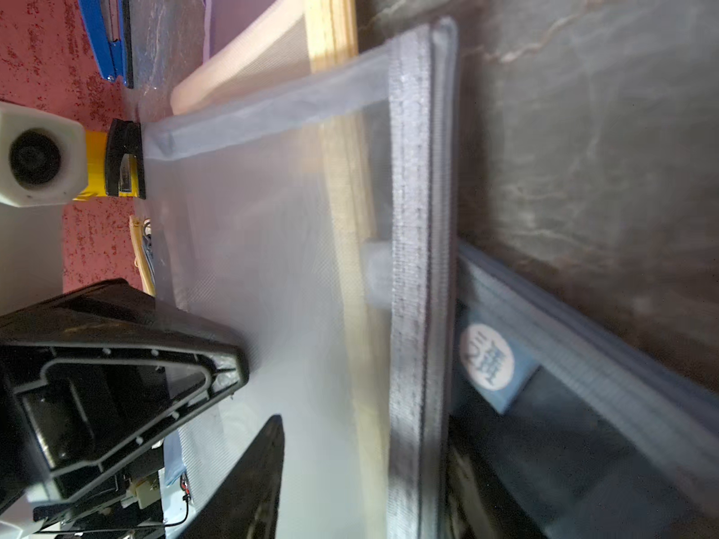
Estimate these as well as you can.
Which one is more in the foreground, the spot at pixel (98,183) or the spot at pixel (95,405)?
spot at pixel (95,405)
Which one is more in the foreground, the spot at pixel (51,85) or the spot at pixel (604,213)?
spot at pixel (604,213)
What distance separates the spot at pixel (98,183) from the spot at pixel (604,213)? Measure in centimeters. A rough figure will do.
58
